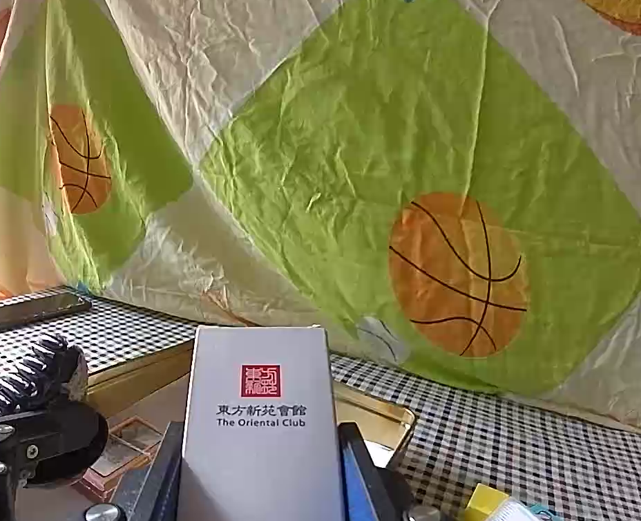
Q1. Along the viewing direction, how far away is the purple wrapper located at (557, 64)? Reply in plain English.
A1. I can't tell, because I don't see any purple wrapper.

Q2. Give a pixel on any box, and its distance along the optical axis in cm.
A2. (262, 449), 9.8 centimeters

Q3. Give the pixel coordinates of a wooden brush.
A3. I can't tell, because I don't see any wooden brush.

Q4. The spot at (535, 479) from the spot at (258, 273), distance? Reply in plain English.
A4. The real-world distance between the spot at (535, 479) and the spot at (258, 273) is approximately 36.7 centimeters.

